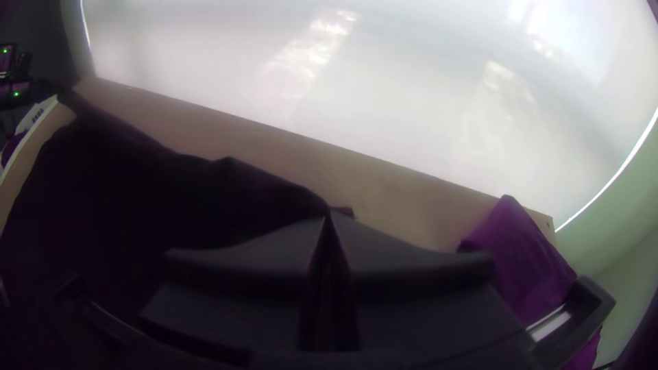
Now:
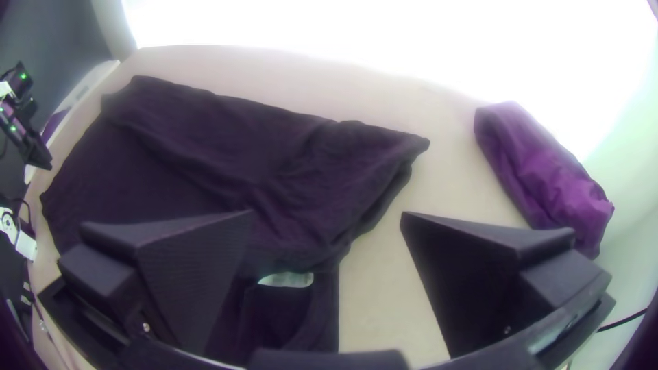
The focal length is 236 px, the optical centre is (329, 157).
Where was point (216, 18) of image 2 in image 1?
[157, 51]
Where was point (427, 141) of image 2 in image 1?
hidden
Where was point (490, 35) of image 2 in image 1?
[491, 96]
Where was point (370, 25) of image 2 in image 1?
[329, 75]
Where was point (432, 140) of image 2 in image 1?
hidden
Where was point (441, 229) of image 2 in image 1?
on the gripper
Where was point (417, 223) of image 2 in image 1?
on the gripper
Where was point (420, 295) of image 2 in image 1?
out of view
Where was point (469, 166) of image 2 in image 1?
hidden
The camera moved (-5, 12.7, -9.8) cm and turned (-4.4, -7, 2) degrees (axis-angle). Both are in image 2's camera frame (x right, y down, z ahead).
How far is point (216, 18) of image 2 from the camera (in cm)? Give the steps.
Same point in image 1: (157, 51)
Lens distortion: too large to triangulate
Depth ≈ 55.1 cm
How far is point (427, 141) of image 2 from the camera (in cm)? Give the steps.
Same point in image 1: hidden, so can't triangulate
Depth ≈ 25.2 cm
